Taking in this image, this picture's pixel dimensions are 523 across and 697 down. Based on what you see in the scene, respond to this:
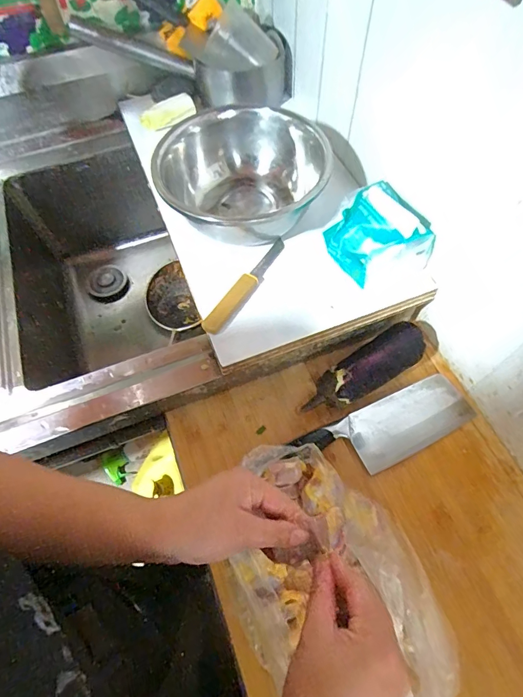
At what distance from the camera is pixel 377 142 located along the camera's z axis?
0.57 metres

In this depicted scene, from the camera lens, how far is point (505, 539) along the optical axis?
45.9 cm

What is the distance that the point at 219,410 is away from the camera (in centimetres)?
54.5

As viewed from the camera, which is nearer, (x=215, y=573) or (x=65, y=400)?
(x=215, y=573)

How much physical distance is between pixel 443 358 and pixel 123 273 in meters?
0.66

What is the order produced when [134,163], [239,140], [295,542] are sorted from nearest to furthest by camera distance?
1. [295,542]
2. [239,140]
3. [134,163]

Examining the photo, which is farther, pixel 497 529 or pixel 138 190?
pixel 138 190

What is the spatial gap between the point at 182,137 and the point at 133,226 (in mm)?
400

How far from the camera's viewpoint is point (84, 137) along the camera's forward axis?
769 millimetres

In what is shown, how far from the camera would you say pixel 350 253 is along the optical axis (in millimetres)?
515

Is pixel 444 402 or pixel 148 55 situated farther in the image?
pixel 148 55

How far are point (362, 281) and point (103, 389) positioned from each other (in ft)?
1.17

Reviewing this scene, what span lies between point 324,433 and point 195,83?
0.66m

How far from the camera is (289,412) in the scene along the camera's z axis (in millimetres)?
539

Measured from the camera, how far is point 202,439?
523 millimetres

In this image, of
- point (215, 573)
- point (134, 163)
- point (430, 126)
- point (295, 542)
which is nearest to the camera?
point (295, 542)

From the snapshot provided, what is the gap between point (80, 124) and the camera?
30.55 inches

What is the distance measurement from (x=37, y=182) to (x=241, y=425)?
61.8cm

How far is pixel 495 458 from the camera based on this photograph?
0.51 m

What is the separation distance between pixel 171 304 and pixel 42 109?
418 mm

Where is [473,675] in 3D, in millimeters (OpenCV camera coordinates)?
(210, 325, 400)

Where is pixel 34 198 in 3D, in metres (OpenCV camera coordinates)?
(-0.450, -0.296, 0.797)

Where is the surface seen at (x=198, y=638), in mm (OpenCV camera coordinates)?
(-56, 256, 356)
